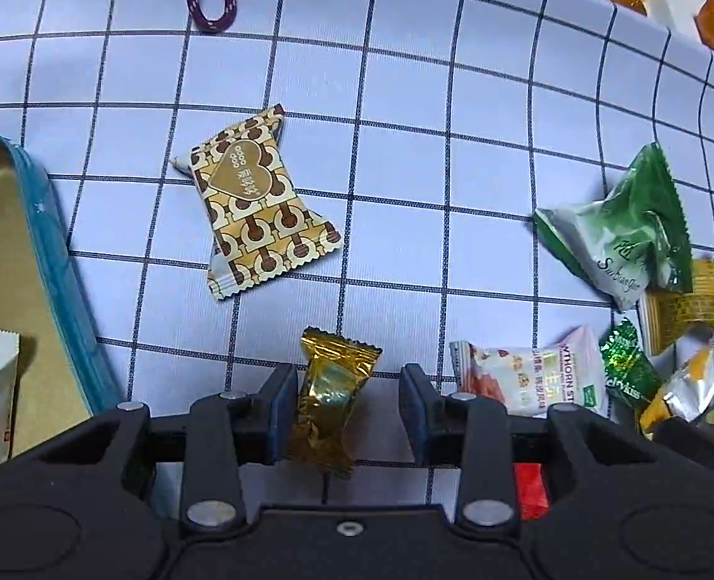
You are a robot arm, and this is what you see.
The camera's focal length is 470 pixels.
Q: Which is farther out, the spot at [207, 468] or the spot at [278, 225]?
A: The spot at [278, 225].
Q: How far off is the spot at [319, 251] from whoever took this picture? (in cm) Round it.
A: 17 centimetres.
Q: How far is the spot at [365, 25] from me, looking through this camera? (in cm) Round it.
A: 19 centimetres.
Q: How far is the spot at [182, 146] from where the picture was taken? (in cm) Round it.
A: 19 centimetres.
Q: Could you estimate how far the spot at [454, 61] is from the camera? (in cm) Round it.
A: 20 centimetres.
